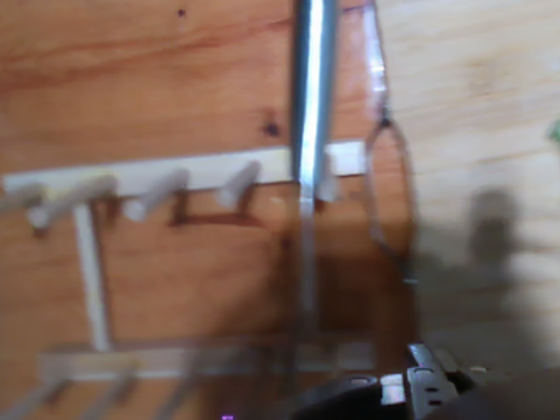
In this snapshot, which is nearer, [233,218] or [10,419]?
[10,419]

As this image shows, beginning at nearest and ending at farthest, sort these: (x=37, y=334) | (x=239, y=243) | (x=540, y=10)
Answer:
1. (x=540, y=10)
2. (x=239, y=243)
3. (x=37, y=334)

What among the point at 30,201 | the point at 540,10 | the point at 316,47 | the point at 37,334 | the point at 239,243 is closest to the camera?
the point at 316,47

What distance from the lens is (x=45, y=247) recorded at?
0.41 meters

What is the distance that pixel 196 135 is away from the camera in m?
0.39

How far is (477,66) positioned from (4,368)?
0.36m

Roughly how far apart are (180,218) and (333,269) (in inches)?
4.01

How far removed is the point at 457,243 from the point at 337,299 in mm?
83

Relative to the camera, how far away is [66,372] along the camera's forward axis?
15.70 inches

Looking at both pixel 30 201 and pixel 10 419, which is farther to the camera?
pixel 30 201

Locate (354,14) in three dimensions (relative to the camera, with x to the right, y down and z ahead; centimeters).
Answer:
(4.4, -11.5, 36.2)

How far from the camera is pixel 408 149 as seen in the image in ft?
1.16

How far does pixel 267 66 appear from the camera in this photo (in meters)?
0.37

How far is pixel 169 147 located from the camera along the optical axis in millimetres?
390

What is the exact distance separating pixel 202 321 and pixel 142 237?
0.216ft

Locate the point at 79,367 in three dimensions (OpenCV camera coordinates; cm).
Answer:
(-12.6, 9.9, 39.9)

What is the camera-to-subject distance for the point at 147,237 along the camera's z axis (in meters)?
0.40

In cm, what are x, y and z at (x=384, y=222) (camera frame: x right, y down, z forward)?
(6.5, 0.8, 37.7)

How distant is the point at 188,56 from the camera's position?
0.38 m

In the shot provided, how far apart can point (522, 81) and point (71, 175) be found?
0.27 m

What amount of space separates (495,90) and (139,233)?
23.4 centimetres

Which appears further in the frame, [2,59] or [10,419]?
[2,59]

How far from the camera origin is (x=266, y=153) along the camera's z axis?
0.37 meters
